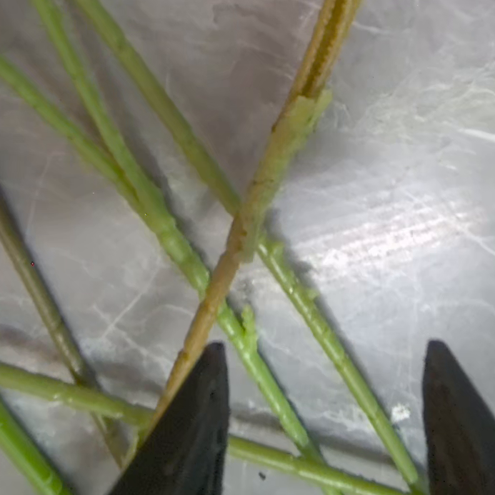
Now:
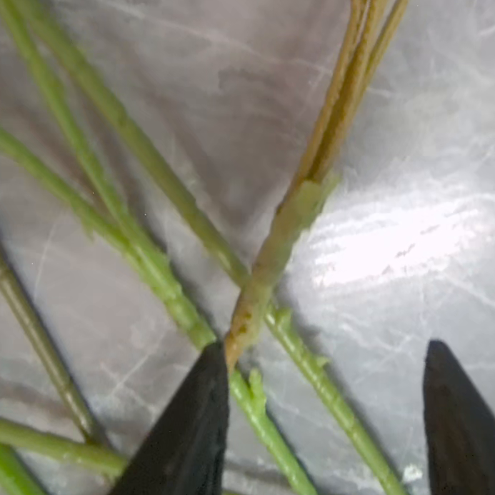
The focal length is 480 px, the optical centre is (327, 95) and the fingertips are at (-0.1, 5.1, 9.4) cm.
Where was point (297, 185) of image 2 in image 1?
[291, 101]
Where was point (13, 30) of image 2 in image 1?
out of view
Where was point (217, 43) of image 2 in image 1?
out of view
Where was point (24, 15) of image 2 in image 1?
out of view
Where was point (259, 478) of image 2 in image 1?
[250, 422]
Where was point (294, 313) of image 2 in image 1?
[285, 249]
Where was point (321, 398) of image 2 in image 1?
[312, 332]
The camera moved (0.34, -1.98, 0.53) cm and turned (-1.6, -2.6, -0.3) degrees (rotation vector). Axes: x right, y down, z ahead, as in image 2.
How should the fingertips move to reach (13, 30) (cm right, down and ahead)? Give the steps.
Match in image 1: out of view, so can't triangulate
Depth ≈ 10.8 cm
Right of the camera = (x - centre x) × depth / focal length = (13 - 327) × 10.8 / 480 = -7.1 cm
Down from the camera = (y - centre y) × depth / focal length = (30 - 95) × 10.8 / 480 = -1.5 cm
Offset = (right, down, depth) - fingertips = (-7.1, -1.5, 10.8) - (-0.1, 5.1, 9.4) = (-7.0, -6.6, 1.4) cm
Between the fingers? no
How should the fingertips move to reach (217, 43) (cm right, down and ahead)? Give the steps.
Match in image 1: out of view, so can't triangulate
Depth ≈ 11.9 cm
Right of the camera = (x - centre x) × depth / focal length = (217 - 327) × 11.9 / 480 = -2.7 cm
Down from the camera = (y - centre y) × depth / focal length = (43 - 95) × 11.9 / 480 = -1.3 cm
Offset = (right, down, depth) - fingertips = (-2.7, -1.3, 11.9) - (-0.1, 5.1, 9.4) = (-2.6, -6.4, 2.5) cm
Between the fingers? no
